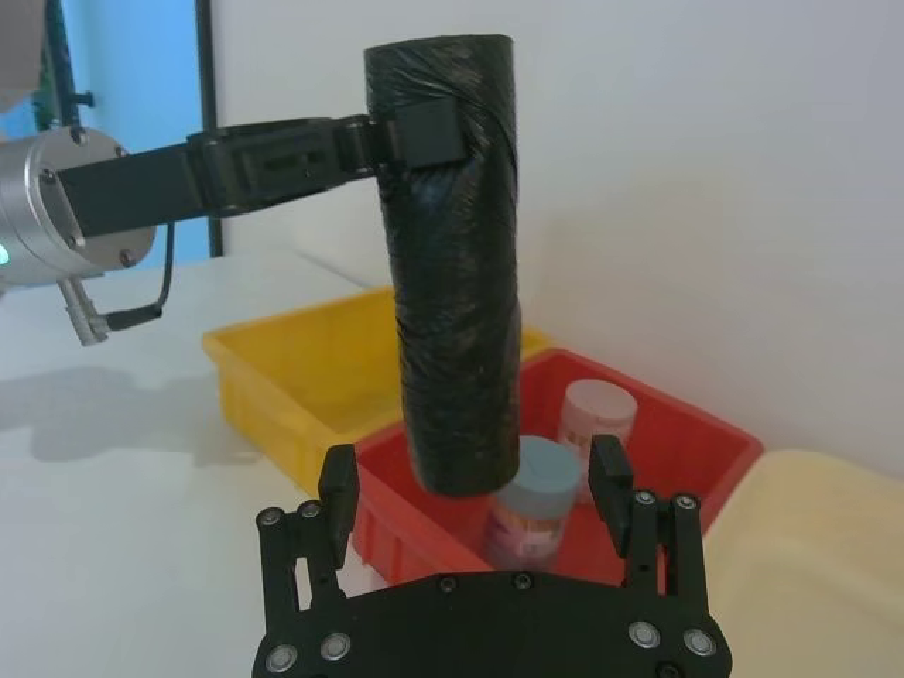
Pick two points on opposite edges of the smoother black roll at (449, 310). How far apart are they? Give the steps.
Physical span ≈ 15.2 cm
Edge pixels: (438, 38), (458, 495)
Span in pixels = √((458 - 438)² + (495 - 38)²) = 457 px
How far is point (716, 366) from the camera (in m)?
0.45
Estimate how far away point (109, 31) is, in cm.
108.1
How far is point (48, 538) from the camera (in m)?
0.32
